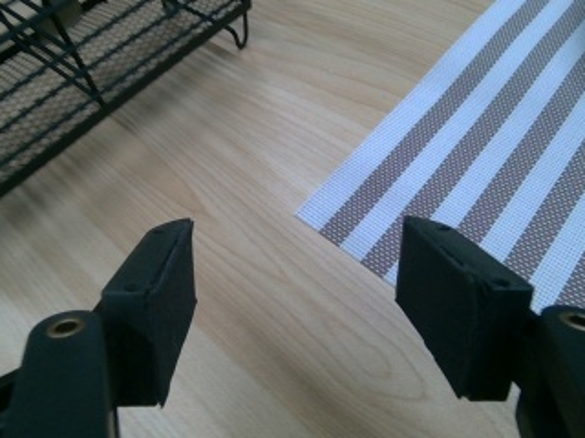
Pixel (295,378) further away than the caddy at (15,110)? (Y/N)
N
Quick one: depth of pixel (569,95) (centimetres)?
21.4 cm
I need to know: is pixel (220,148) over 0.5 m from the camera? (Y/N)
N
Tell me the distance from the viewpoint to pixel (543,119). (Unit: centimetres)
20.7 cm
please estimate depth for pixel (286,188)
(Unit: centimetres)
19.0 cm
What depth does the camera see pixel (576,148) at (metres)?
0.197 m
